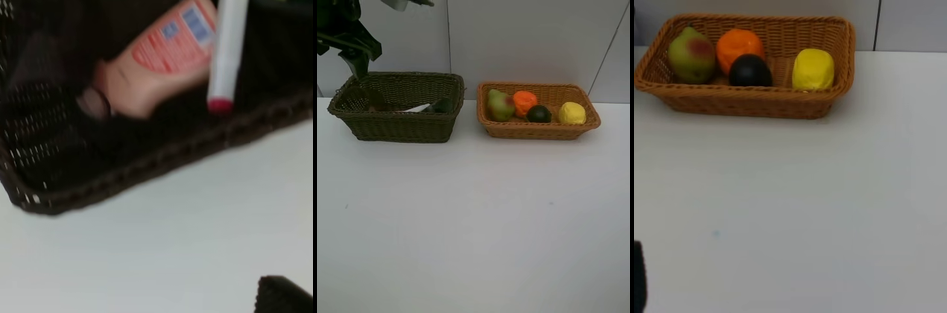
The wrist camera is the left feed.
Left or right: which way must the jaws travel to line up with the pink bottle at pixel <162, 58>?
[1] left
[2] right
Answer: 2
What forward distance along the gripper's axis separates the fingertips from the pink bottle at pixel <162, 58>?
[1] 12cm
[2] 60cm
[3] 20cm
[4] 35cm
Answer: 3
Which way in the onboard image, up or down, gets the tool pointing at the pink bottle at pixel <162, 58>?
[1] up
[2] down
Answer: 1
how to center the jaws on the white marker at pixel <228, 48>? left or right, up or down, how much
[1] 6cm to the right, 4cm up
[2] 6cm to the left, 4cm down
[3] 6cm to the right, 4cm down
[4] 6cm to the left, 4cm up
Answer: 1
